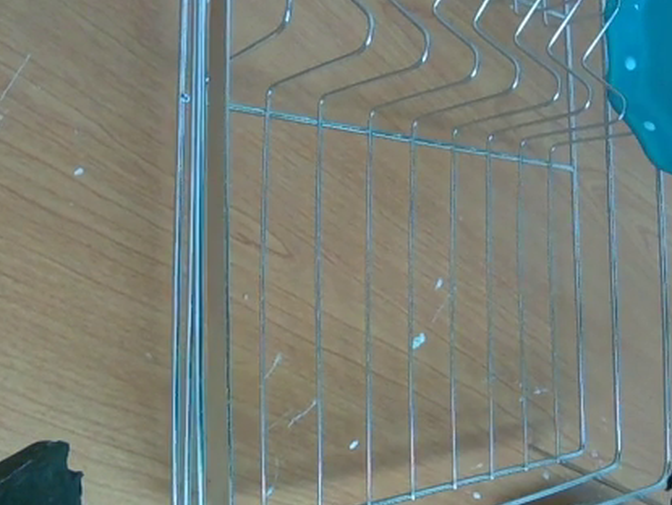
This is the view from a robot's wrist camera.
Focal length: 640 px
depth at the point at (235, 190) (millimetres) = 318
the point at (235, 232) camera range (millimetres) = 316
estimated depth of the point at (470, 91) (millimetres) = 414
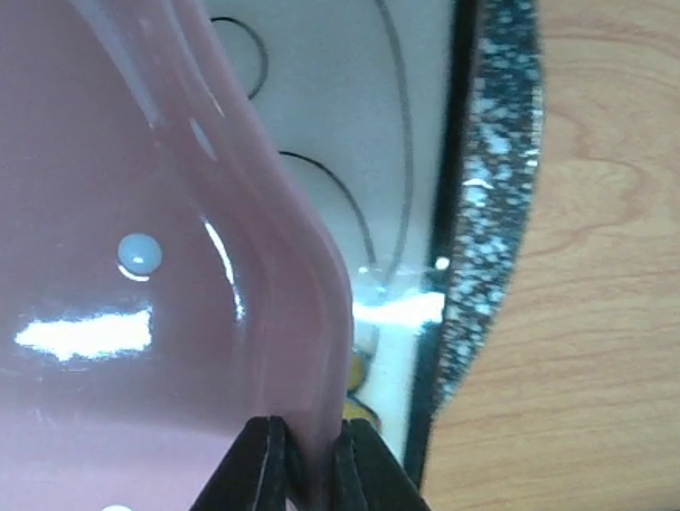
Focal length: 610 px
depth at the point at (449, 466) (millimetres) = 223
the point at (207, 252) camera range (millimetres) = 103
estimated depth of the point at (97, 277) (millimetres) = 105
